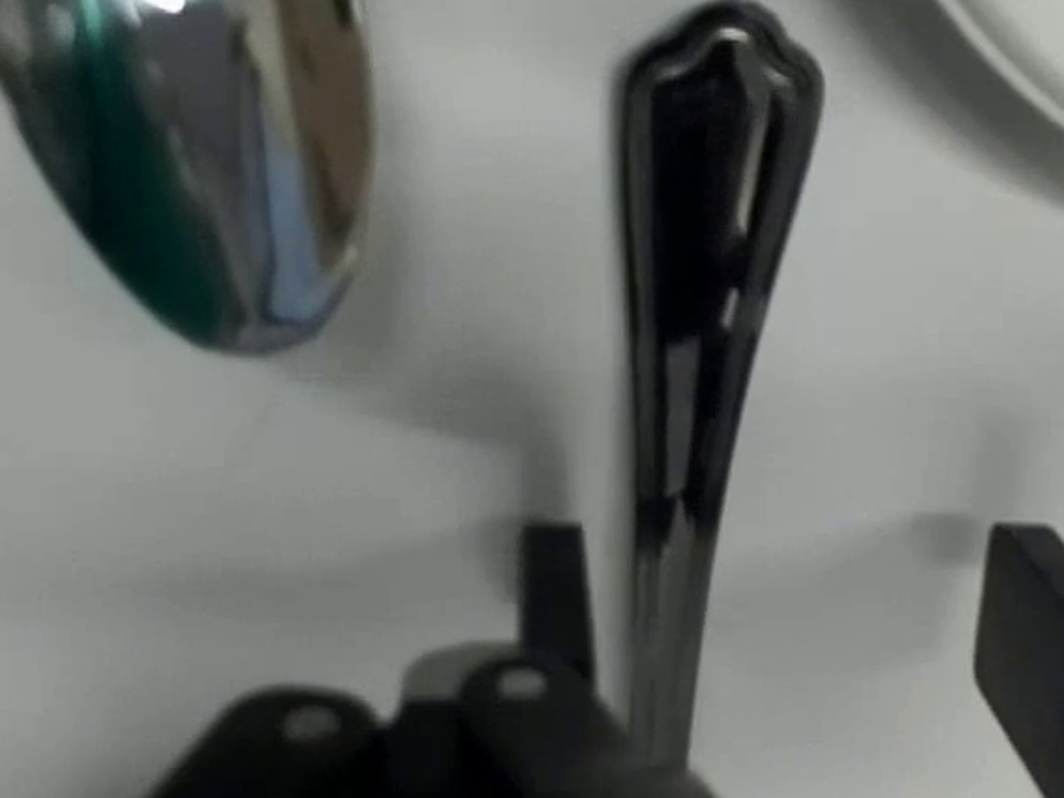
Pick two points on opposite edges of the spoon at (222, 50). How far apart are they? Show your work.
True size ≈ 3.4 cm
Edges: (0, 88), (359, 28)
Size in pixels = √((359 - 0)² + (88 - 28)²) = 364 px
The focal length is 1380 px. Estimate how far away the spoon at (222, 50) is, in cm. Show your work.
Distance from the camera = focal length × true size / size in pixels = 1380 × 3.4 / 364 = 12.9 cm
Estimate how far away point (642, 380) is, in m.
0.169
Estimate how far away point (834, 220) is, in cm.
16.4
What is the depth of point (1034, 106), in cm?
16.0
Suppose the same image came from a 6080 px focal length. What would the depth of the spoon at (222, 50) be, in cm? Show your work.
Distance from the camera = focal length × true size / size in pixels = 6080 × 3.4 / 364 = 56.8 cm
